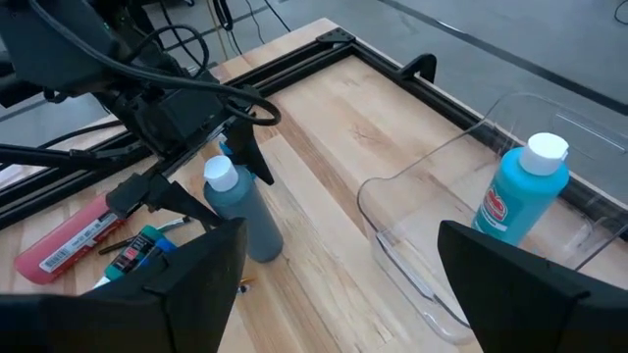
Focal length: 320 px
- Would moving the gripper 99 millimeters in its pointing direction leave it still before the grey bottle at 234,197? (Y/N)
- Y.
- How far in front of the tool tip does the white cap at 544,155 sit along the gripper's pointing direction, ignoring sideways offset?
- 135 millimeters.
- Report fingertip-to-blue bottle at 531,179 range.
- 220 millimeters.
- The white cap at 544,155 - right of the hand or not? (Y/N)
- Y.
